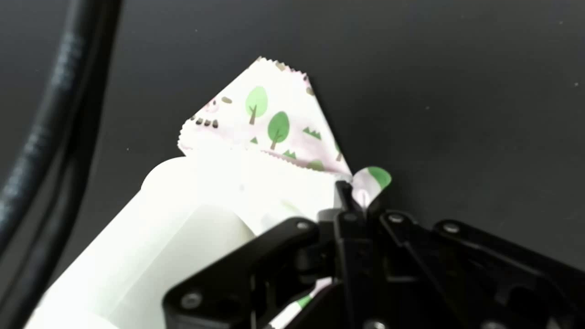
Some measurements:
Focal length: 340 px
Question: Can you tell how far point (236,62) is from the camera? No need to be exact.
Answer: Its depth is about 184 millimeters.

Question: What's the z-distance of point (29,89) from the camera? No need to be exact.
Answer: Point (29,89) sits about 216 millimeters away.

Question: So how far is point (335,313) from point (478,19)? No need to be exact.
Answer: Roughly 147 millimeters in a straight line.

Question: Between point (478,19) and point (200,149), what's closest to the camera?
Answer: I'd say point (478,19).

